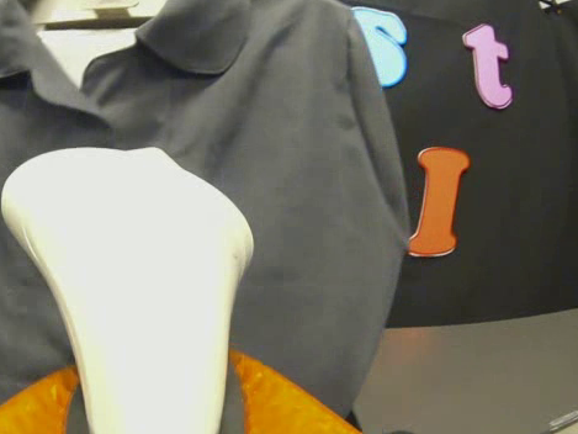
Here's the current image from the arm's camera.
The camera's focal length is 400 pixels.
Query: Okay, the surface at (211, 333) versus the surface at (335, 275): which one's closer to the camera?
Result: Closer: the surface at (211, 333)
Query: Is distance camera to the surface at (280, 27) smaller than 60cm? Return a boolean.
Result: True
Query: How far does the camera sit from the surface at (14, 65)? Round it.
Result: That's 25cm.
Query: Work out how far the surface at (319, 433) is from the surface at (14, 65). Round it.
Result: About 34cm.
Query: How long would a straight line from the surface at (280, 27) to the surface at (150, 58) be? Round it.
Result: Straight line: 11cm.
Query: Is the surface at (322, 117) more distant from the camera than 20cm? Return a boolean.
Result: True
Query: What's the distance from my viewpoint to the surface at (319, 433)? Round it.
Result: About 9cm.
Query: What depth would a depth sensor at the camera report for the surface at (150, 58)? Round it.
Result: 28cm or so.
